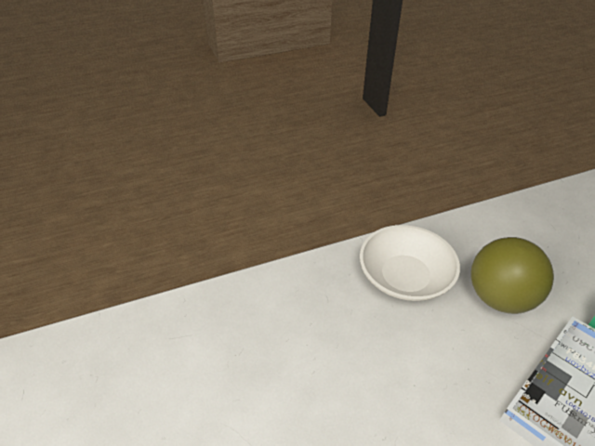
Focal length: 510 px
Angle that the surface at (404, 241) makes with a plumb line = 51 degrees
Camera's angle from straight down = 46 degrees
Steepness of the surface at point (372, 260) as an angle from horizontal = 37 degrees
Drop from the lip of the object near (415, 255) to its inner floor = 1.9 cm
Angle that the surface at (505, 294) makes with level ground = 75 degrees
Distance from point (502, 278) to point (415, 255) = 9.7 cm
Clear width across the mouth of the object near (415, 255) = 8.5 cm
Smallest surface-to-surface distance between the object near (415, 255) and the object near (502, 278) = 1.0 cm
